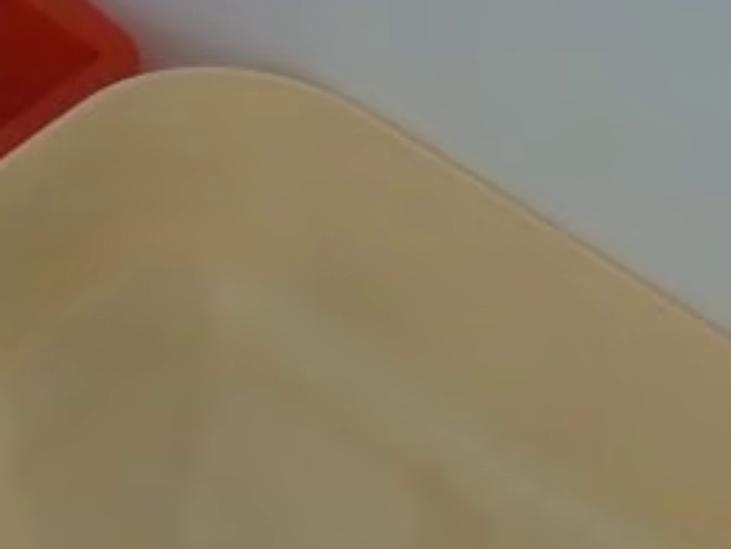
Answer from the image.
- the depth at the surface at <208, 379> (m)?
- 0.289 meters
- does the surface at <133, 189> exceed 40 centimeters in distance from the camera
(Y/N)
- N
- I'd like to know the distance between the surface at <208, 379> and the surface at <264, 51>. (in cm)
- 8.5 centimeters
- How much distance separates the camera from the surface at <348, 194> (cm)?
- 27.8 centimeters
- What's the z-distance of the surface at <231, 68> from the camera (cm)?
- 26.4 centimeters
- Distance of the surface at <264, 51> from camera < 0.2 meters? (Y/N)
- N
